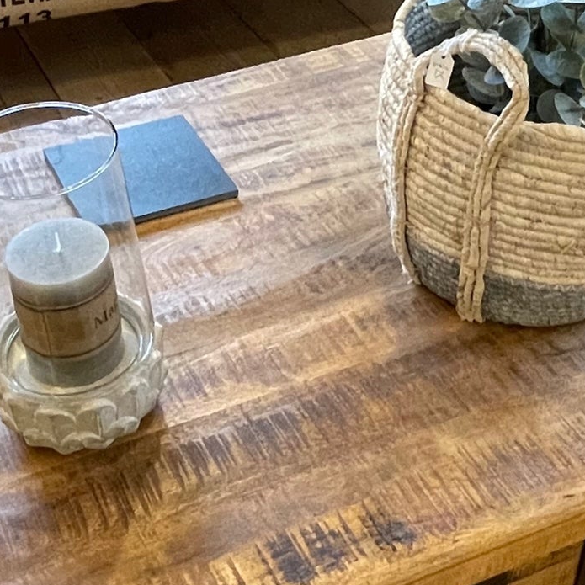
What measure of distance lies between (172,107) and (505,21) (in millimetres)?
446

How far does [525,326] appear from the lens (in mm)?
919

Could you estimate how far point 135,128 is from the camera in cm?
116

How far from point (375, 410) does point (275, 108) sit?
0.45 m

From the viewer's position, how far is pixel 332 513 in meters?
0.76

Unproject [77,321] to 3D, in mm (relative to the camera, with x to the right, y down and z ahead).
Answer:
(-149, 20, 766)

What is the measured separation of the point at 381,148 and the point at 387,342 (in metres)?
0.15

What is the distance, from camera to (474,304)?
0.91 m

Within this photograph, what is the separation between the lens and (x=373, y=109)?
119 centimetres

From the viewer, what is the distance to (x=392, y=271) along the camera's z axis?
98 cm

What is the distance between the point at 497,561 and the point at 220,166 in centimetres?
50

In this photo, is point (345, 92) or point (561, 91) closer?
point (561, 91)

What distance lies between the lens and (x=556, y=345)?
908mm

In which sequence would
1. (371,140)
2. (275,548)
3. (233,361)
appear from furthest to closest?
(371,140)
(233,361)
(275,548)

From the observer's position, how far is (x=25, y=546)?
73 centimetres

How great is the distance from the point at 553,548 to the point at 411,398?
152 millimetres

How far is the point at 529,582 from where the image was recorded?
0.88 m

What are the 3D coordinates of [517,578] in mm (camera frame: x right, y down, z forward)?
(174, 221, 863)

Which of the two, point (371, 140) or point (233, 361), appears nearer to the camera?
point (233, 361)

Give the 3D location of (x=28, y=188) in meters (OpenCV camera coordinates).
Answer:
(-0.24, -0.09, 1.00)

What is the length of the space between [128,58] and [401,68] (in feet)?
4.67

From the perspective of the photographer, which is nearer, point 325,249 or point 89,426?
point 89,426

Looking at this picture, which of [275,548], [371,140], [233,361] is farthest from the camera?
[371,140]
